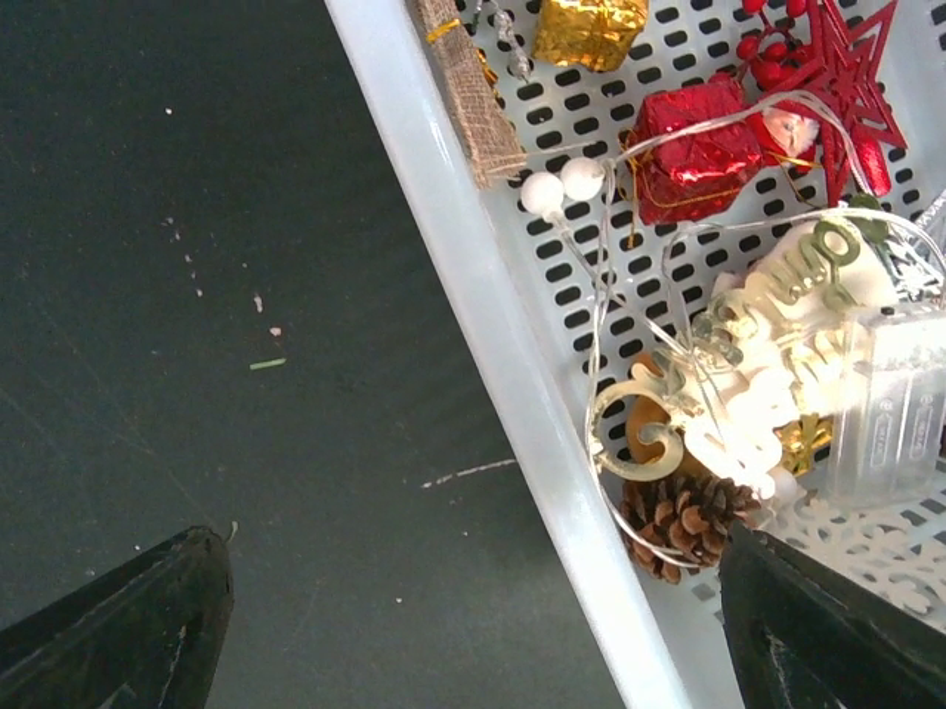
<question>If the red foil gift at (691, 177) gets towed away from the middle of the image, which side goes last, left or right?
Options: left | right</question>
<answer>left</answer>
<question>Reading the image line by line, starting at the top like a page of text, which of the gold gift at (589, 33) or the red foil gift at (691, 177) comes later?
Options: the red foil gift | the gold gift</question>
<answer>the red foil gift</answer>
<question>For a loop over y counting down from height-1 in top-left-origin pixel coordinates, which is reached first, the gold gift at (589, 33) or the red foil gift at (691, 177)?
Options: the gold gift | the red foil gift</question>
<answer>the red foil gift</answer>
